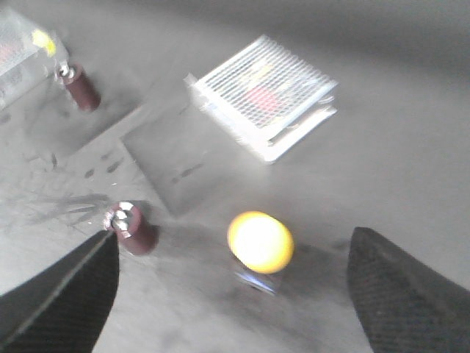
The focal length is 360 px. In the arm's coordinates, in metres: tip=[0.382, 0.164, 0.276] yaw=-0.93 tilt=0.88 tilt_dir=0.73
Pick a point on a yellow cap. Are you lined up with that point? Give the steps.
Yellow cap: at (260, 240)
Where the gripper would land, going straight down: (253, 324)
Gap right in the image: about 0.008 m
Gap up in the image: about 0.045 m
Image right, in the arm's axes = (cos(yaw), sin(yaw)) = (cos(-0.93), sin(-0.93)) = (0.598, -0.802)
Image up, in the arm's axes = (-sin(yaw), cos(yaw)) = (0.802, 0.598)
Move = gap right * image right + gap up * image up = 0.008 * (0.598, -0.802) + 0.045 * (0.802, 0.598) = (0.041, 0.020) m
Goal = tip + move = (0.382, 0.164) + (0.041, 0.020) = (0.423, 0.184) m
Distance to move = sqrt(0.041^2 + 0.020^2) = 0.046 m
Lined up (within 0.02 m)? 0.046 >= 0.02, so no
